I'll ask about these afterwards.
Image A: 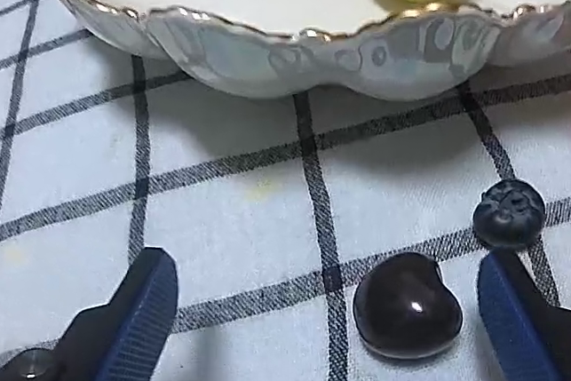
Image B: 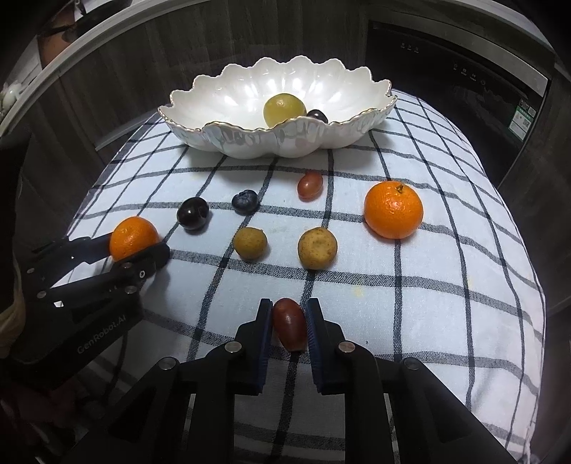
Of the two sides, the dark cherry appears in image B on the left.
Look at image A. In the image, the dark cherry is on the right.
